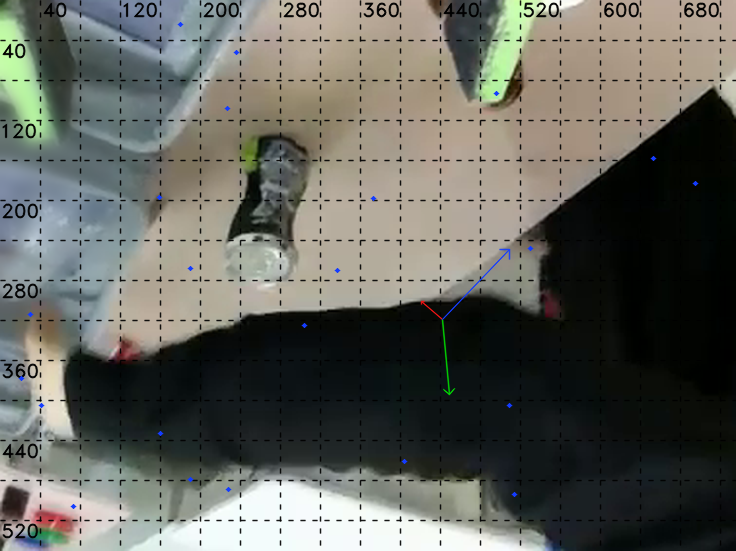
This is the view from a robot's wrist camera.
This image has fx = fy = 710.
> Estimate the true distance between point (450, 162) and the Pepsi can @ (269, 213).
0.170 m.
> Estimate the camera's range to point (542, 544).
1.498 m.
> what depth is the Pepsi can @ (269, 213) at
0.518 m.
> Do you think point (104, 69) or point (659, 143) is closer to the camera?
Point (104, 69).
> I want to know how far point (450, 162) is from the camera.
0.595 m.
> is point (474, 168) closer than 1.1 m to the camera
Yes.
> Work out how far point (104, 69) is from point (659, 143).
0.504 m.
